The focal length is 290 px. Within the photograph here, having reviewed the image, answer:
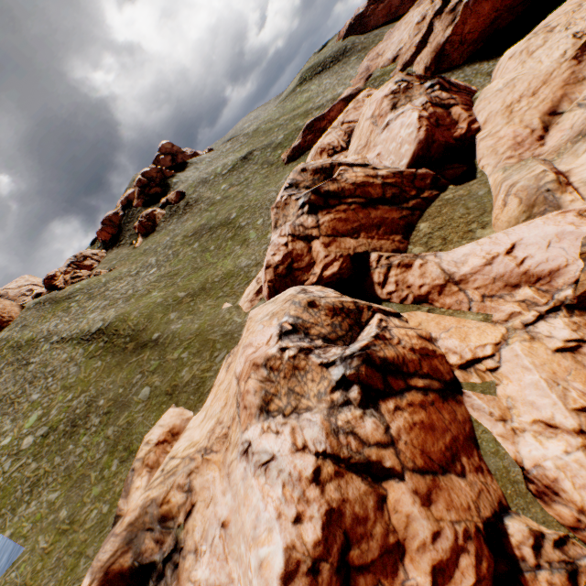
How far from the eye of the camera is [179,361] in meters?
26.2

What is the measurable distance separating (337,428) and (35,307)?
198 feet

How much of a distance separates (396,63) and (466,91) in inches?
997

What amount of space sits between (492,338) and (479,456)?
5.50 meters

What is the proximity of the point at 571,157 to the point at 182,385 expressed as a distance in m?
31.5

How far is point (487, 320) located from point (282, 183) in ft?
111

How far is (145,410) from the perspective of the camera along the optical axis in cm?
2436

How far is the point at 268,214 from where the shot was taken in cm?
3772

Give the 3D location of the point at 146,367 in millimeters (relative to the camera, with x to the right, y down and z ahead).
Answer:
(-13950, 7083, 27812)

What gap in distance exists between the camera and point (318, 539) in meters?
8.63

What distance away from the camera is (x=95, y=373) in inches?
1216

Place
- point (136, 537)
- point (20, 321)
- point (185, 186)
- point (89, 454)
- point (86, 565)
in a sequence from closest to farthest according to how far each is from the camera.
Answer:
point (136, 537), point (86, 565), point (89, 454), point (20, 321), point (185, 186)

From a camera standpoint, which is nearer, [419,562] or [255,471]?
[419,562]

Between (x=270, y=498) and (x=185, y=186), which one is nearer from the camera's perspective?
(x=270, y=498)

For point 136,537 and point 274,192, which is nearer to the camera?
point 136,537

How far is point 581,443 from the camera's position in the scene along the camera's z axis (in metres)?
9.96

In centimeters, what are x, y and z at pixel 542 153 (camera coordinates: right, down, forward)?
(1715, -960, 2014)

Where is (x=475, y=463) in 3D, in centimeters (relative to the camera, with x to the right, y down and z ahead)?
(720, 673, 1155)

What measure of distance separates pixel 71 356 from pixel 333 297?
113ft

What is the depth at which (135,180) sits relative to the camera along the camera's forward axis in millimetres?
67438

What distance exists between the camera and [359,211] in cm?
2286

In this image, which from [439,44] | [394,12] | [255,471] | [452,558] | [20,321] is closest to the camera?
[452,558]

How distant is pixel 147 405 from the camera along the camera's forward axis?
970 inches
